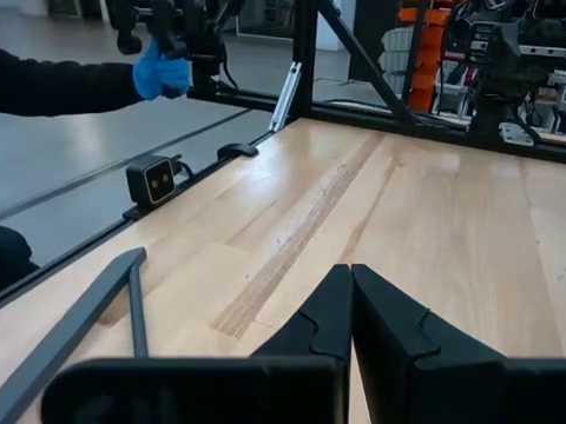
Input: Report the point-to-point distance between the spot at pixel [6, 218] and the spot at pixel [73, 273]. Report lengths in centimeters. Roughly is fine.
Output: about 204 centimetres
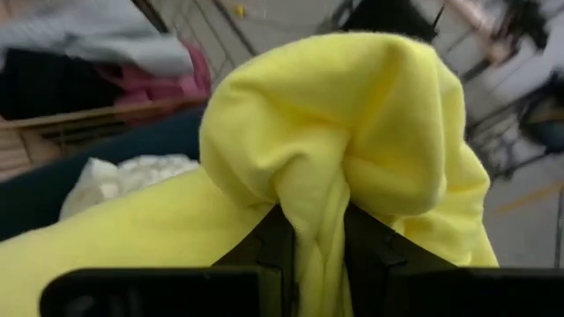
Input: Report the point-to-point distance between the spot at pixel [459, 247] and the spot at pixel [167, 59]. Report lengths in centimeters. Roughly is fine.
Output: about 33 centimetres
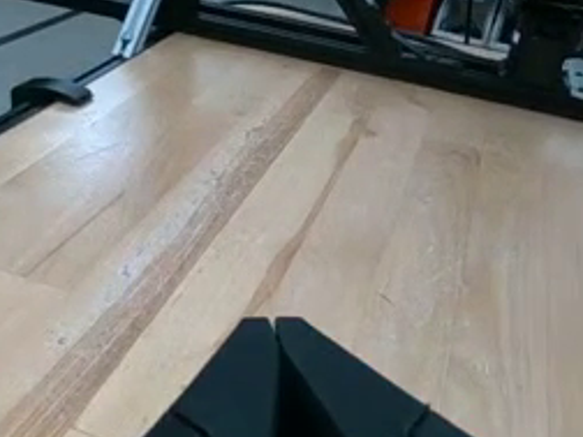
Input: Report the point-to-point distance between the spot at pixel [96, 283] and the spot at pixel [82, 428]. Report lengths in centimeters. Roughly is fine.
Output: about 10 centimetres
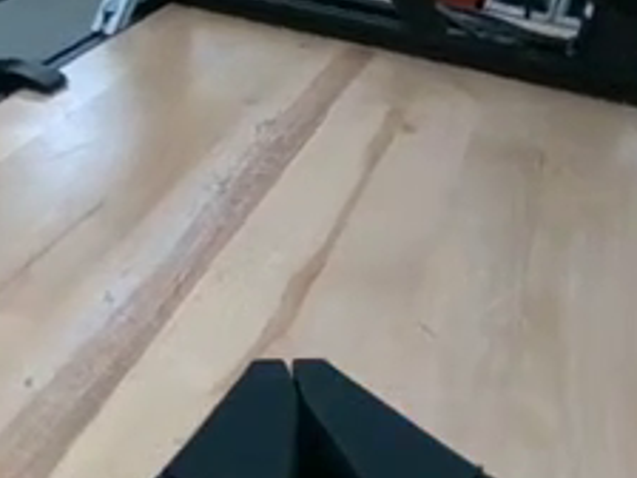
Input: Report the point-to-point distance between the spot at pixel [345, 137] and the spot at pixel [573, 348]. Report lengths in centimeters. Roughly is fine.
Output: about 22 centimetres
